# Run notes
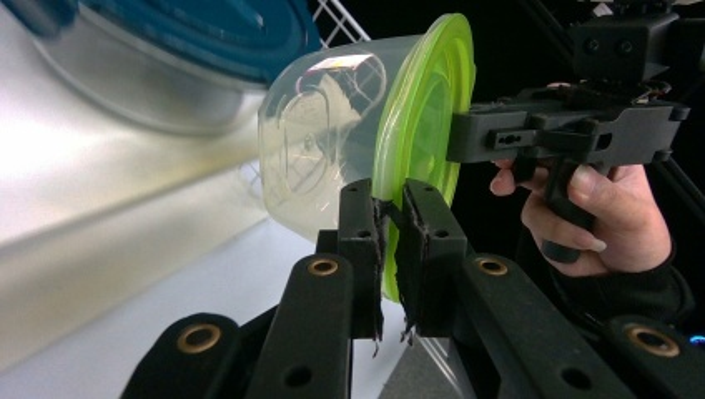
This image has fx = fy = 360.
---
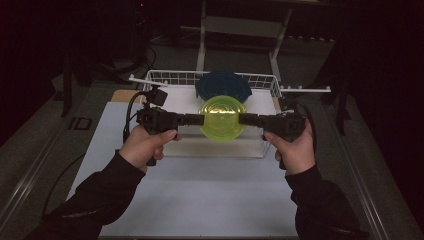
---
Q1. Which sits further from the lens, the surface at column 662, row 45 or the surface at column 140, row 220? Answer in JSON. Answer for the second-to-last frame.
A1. {"result": "surface at column 140, row 220"}

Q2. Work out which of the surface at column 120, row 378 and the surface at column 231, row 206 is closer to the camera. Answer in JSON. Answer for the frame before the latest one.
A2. {"result": "surface at column 120, row 378"}

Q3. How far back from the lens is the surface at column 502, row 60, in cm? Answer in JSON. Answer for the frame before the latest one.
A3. {"result_cm": 101.9}

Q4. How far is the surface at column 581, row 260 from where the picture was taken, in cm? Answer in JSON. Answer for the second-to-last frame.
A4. {"result_cm": 25.1}

